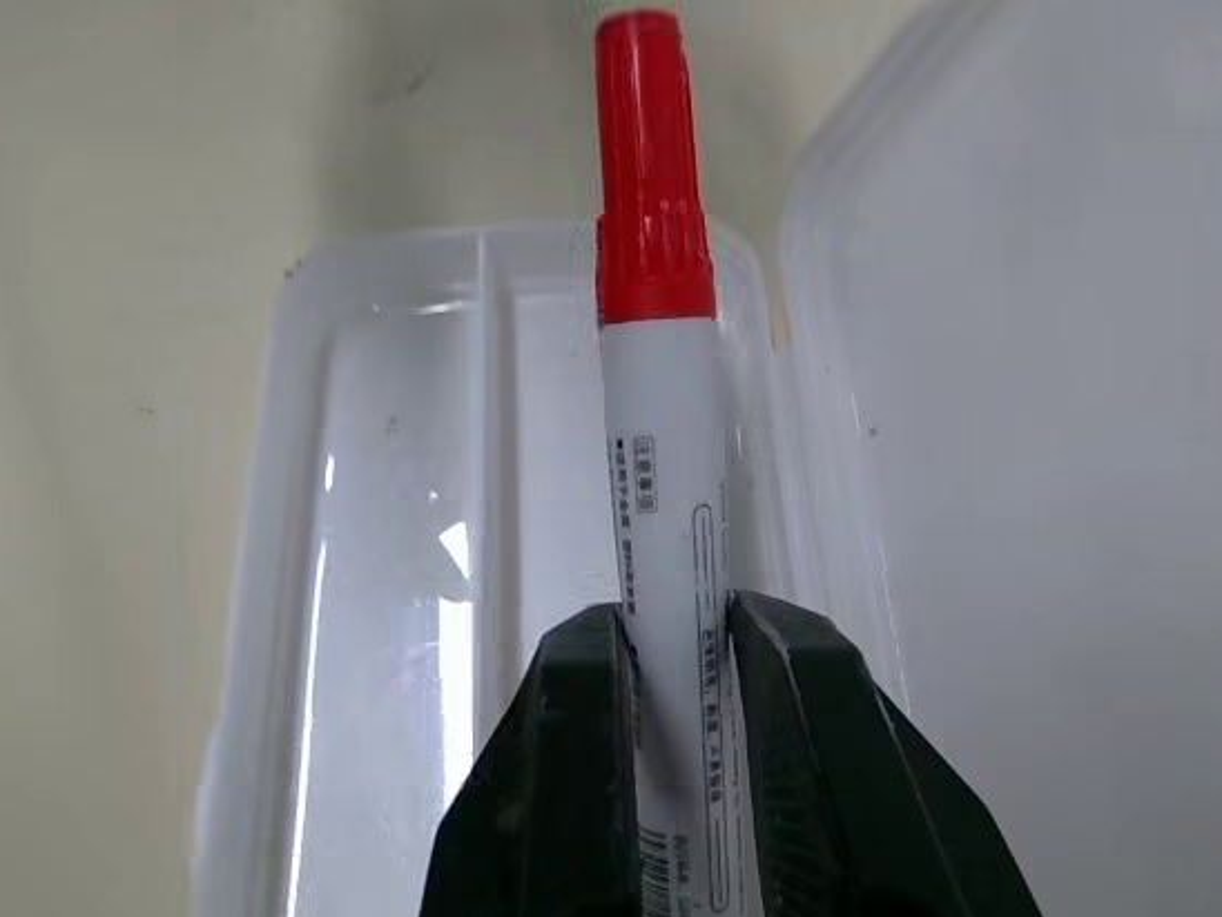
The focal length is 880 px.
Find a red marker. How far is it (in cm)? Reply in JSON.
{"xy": [665, 556], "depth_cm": 9.4}
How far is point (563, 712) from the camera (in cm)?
7.3
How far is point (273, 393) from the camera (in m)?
0.185
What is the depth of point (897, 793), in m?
0.065
